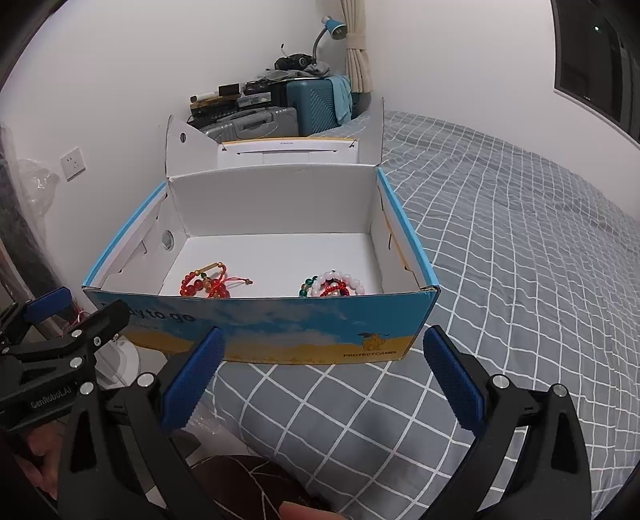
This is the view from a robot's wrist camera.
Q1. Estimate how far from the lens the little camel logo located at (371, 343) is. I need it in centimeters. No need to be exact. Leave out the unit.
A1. 21

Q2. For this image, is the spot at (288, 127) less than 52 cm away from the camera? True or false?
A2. false

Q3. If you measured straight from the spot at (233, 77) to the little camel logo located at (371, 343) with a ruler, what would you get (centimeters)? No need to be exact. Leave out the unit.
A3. 114

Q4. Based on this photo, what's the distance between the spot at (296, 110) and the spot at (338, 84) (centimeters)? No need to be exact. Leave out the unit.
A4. 30

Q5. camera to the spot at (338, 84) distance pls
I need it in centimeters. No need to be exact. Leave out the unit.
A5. 96

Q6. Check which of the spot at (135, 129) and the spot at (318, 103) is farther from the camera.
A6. spot at (318, 103)

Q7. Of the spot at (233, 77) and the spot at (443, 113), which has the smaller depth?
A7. spot at (233, 77)

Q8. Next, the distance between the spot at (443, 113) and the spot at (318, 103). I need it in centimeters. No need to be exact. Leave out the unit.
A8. 62

